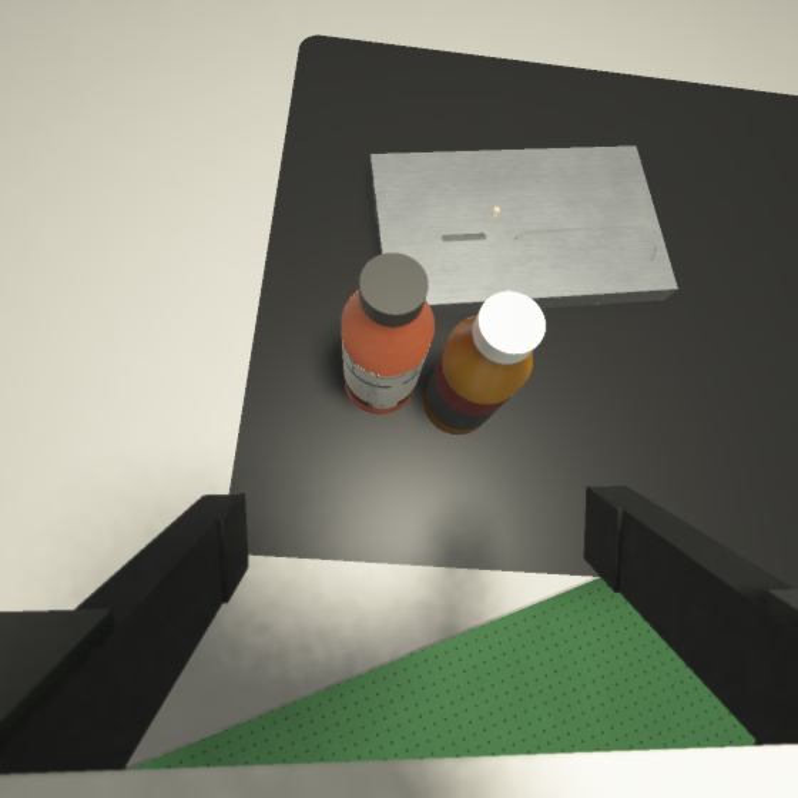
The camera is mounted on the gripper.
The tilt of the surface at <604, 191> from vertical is 90°.
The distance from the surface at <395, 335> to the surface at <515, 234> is 18.3 centimetres.
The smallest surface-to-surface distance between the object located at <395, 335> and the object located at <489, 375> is 0.7 centimetres.
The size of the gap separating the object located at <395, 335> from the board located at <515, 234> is 2.3 centimetres.
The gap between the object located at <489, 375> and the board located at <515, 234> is 4.2 centimetres.
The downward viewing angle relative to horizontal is 73°.
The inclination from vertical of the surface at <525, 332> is 90°.
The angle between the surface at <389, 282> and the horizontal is 0°.
